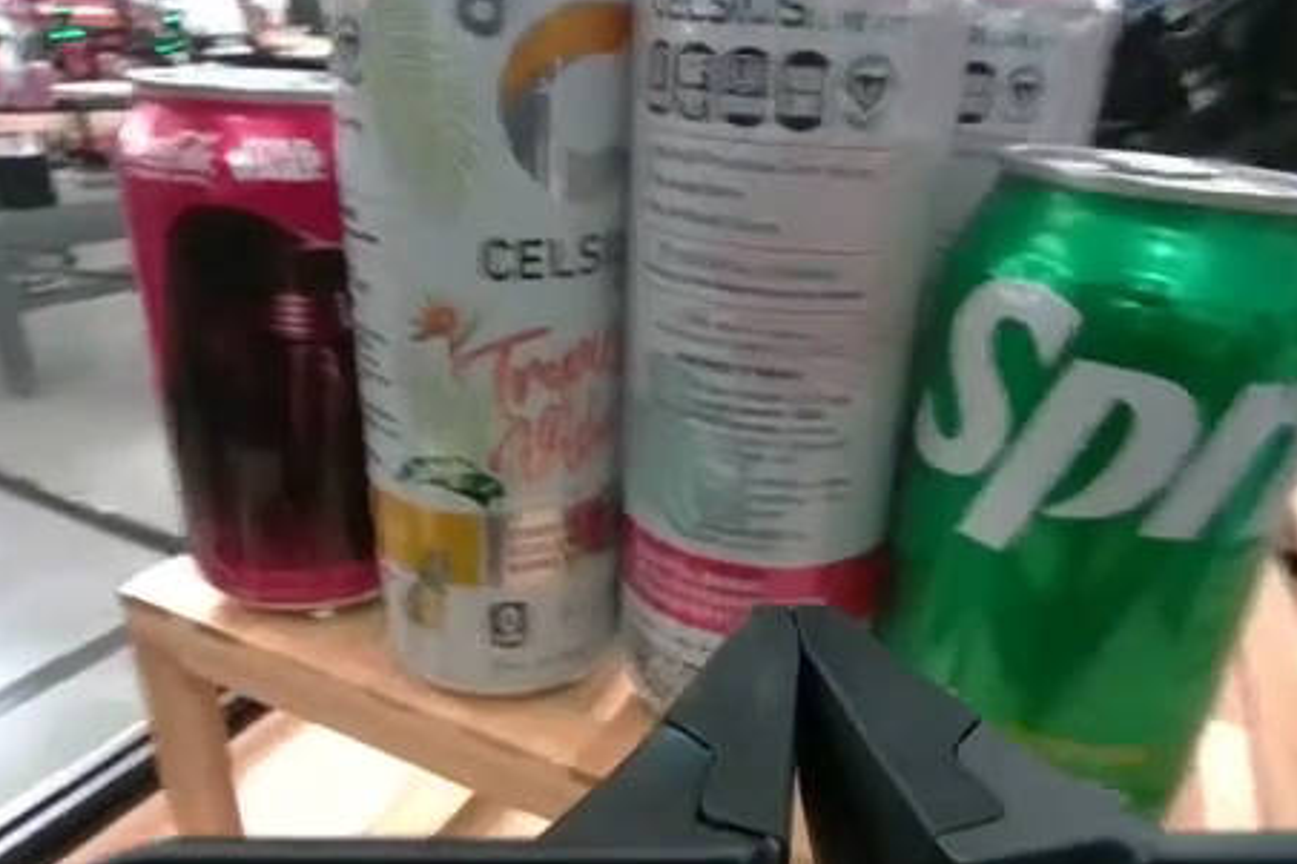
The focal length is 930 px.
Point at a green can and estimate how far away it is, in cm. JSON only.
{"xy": [1137, 320], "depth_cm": 13.8}
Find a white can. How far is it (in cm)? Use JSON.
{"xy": [486, 44], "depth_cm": 14.8}
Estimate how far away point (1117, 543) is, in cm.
15.0
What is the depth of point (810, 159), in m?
0.143
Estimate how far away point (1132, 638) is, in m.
0.154
